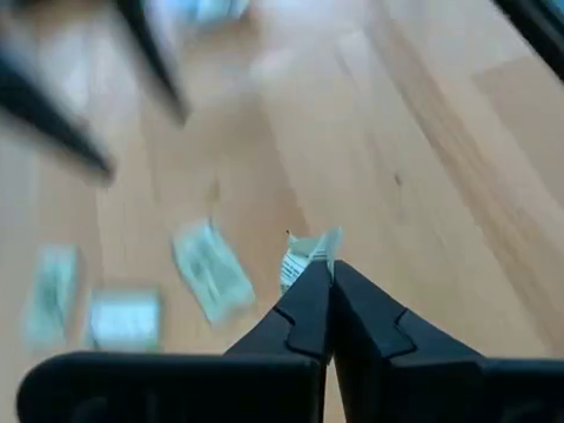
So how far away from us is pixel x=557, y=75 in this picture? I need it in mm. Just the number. 252
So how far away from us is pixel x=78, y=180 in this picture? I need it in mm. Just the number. 299
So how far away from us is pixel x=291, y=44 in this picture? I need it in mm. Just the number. 309
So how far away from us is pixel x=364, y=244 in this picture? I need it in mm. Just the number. 229
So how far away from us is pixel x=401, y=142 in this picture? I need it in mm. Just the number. 252
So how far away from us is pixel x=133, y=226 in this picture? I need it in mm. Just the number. 270
